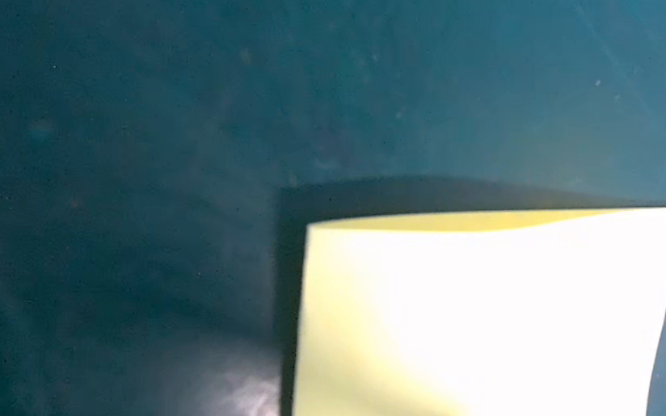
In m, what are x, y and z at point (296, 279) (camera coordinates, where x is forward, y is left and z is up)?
(0.082, 0.004, -0.010)

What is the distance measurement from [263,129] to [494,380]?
6.2cm

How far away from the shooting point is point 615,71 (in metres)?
0.10

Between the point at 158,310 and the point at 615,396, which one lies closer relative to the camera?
the point at 158,310

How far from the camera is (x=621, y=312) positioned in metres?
0.11

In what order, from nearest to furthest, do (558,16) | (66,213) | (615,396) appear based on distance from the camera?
(66,213)
(558,16)
(615,396)

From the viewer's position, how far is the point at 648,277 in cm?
11.6

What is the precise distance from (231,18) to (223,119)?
1.2cm

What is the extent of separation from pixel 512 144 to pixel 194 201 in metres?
0.05

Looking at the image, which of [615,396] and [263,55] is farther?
[615,396]

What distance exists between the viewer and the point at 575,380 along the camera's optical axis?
0.11 m

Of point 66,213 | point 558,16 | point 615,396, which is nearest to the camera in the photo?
point 66,213

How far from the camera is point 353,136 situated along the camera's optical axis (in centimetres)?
8.2

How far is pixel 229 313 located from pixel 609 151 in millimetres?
79

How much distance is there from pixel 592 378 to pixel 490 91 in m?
0.07

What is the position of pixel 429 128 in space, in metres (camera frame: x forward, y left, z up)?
(0.087, -0.016, 0.012)

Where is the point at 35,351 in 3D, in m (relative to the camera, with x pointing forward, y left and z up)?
(0.071, 0.033, -0.015)

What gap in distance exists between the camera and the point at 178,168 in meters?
0.07

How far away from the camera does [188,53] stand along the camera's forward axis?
2.80 inches

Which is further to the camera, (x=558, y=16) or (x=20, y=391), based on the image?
(x=558, y=16)

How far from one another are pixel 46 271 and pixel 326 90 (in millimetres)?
39

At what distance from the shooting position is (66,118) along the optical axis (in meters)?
0.07

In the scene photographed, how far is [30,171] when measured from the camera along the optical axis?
6.8 cm
